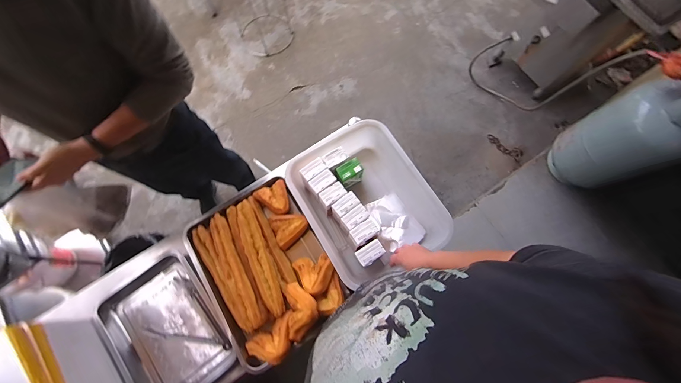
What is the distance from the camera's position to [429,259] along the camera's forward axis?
640mm

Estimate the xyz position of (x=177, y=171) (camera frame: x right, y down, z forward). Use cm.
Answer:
(-56.7, -7.1, 103.1)

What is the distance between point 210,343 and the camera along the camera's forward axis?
0.779 metres

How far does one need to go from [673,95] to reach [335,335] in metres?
1.433

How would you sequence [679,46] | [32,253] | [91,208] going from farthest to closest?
1. [679,46]
2. [32,253]
3. [91,208]

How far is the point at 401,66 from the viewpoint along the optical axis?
193.6 cm

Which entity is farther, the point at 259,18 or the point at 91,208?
the point at 259,18

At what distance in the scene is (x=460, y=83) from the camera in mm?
1848

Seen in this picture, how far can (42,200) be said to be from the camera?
64.4 cm

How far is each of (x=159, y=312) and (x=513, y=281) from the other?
2.876 feet

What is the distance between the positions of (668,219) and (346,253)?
1.221 metres

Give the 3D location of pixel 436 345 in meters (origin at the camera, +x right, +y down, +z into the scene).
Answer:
(0.079, 0.127, 0.244)

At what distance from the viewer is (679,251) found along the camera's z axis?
3.776ft

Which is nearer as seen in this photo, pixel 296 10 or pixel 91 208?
pixel 91 208

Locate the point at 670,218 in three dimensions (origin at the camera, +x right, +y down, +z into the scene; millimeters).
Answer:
(1211, 99, 1087)

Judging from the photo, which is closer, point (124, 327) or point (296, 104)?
point (124, 327)

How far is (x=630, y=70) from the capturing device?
179.8cm

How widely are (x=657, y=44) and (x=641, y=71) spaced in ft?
0.719

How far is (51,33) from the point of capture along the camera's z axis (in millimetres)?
467

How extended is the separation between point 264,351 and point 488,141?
1602mm

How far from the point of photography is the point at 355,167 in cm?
78.7

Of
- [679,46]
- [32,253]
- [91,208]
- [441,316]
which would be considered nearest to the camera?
[441,316]

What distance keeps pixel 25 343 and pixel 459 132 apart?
1845mm
